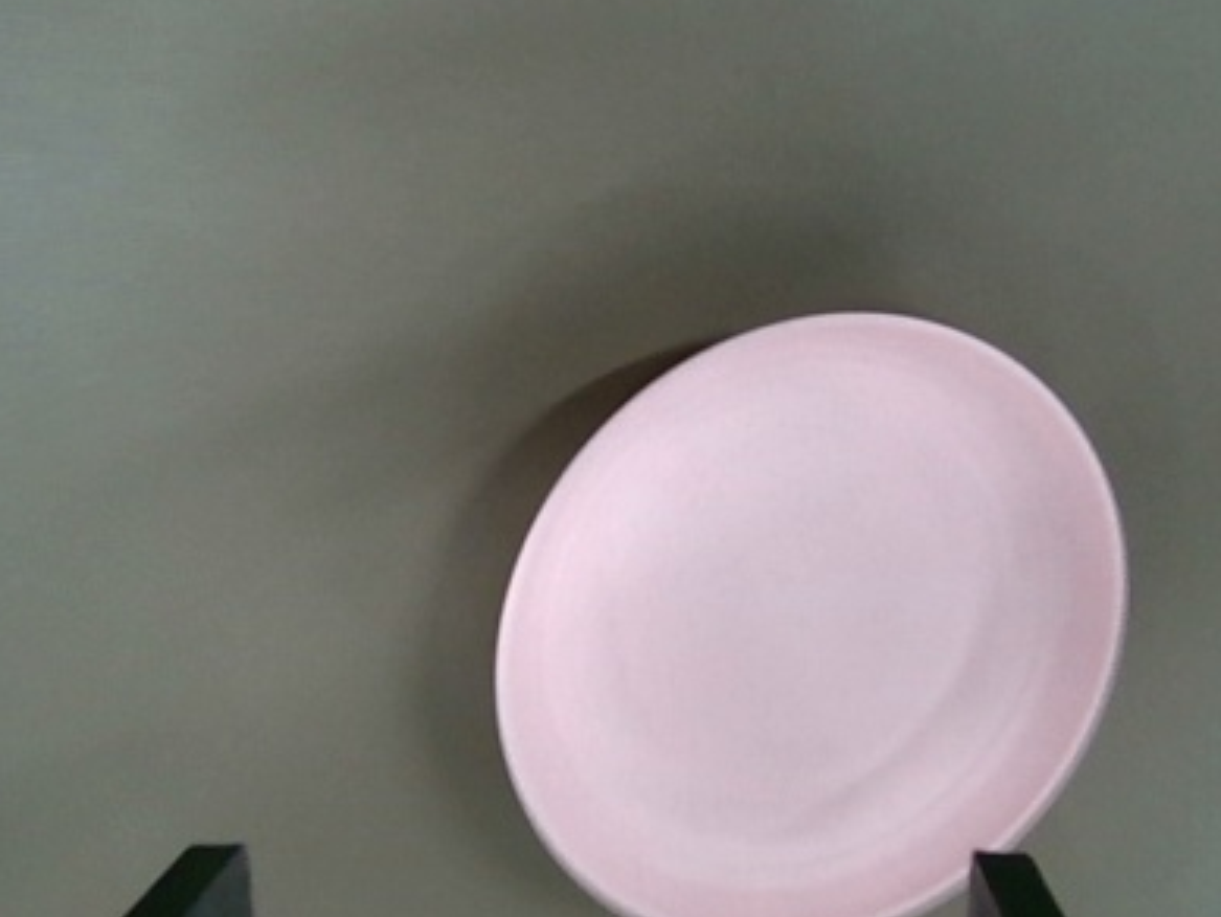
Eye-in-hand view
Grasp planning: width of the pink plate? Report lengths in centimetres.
20.3 cm
